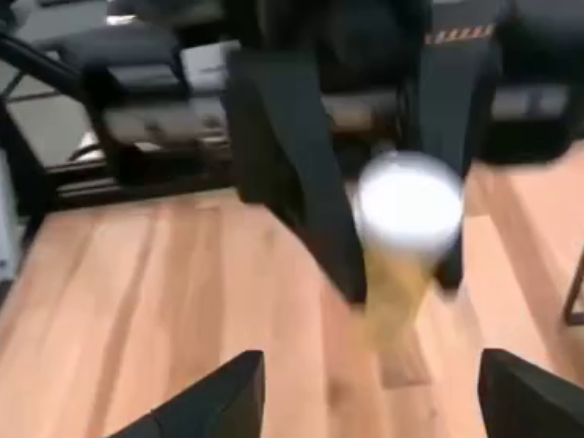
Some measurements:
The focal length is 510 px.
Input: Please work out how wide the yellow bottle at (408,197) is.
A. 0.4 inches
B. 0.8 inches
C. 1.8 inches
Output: B.
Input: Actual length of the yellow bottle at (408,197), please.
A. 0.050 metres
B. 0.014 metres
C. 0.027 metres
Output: A.
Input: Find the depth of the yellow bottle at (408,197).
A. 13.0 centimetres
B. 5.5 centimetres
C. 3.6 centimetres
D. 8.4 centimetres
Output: A.
